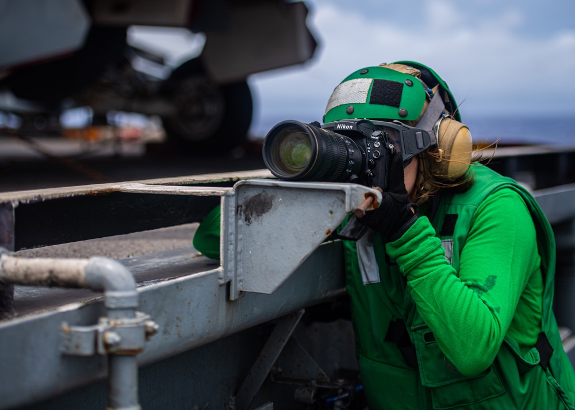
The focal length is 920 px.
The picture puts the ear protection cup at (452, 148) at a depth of 1.47 metres.
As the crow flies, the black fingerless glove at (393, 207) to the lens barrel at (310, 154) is 0.15 metres.
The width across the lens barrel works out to 0.08 metres.
